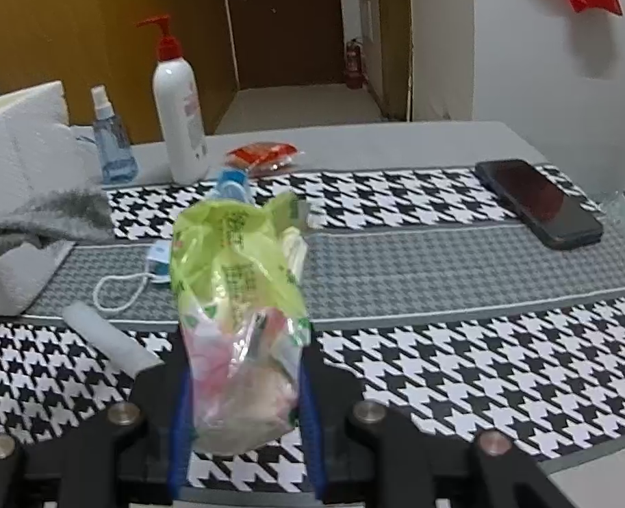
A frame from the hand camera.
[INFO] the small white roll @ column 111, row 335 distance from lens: 26.7 cm
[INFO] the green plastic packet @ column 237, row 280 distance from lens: 11.2 cm
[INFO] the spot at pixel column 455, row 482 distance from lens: 6.9 cm
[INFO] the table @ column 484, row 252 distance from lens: 34.5 cm
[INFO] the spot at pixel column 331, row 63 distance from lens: 368.8 cm
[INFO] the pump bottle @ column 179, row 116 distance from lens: 42.7 cm
